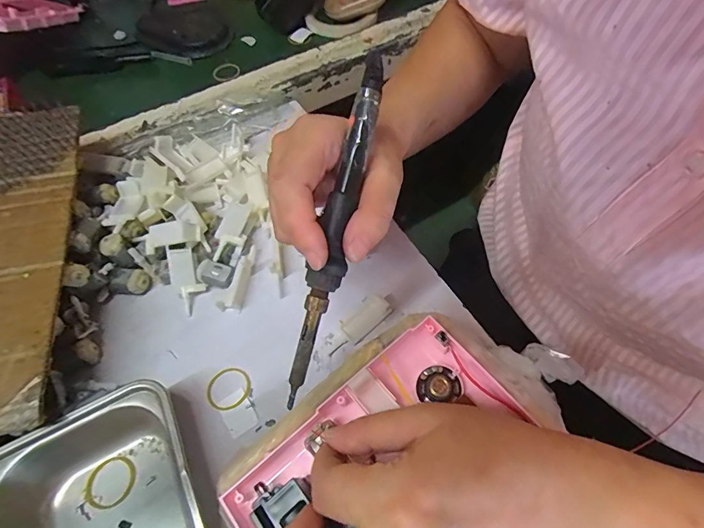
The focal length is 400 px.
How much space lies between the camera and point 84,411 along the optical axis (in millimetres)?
265

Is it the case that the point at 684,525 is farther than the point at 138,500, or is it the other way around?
the point at 138,500

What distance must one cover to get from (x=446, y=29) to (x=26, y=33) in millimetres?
467

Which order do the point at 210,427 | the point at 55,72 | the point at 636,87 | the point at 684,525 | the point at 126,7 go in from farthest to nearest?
the point at 126,7, the point at 55,72, the point at 210,427, the point at 636,87, the point at 684,525

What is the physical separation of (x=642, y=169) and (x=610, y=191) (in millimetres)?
19

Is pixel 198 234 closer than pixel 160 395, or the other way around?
pixel 160 395

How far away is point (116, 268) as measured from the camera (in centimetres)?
33.8

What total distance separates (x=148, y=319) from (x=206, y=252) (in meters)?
0.07

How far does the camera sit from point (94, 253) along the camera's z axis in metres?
0.34

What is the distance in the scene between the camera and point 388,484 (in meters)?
0.16

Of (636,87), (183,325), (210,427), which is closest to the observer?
(636,87)

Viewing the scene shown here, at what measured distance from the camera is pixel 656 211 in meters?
0.20

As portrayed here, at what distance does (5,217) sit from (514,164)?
1.328 ft

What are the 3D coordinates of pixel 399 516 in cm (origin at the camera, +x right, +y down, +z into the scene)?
(1.9, 9.8, 15.1)

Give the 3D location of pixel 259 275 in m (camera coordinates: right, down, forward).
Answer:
(-0.075, 0.009, 0.342)

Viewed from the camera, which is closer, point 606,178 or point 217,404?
point 606,178

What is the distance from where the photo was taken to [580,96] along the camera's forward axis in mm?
215

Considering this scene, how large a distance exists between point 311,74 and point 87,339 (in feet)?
1.11

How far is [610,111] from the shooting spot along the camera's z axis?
20.6 centimetres

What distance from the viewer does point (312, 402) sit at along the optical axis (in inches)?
9.75

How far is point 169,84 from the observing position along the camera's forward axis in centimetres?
50.9

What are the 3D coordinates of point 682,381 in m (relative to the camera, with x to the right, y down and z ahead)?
(0.257, 0.092, 0.282)

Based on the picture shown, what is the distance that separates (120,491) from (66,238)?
179mm
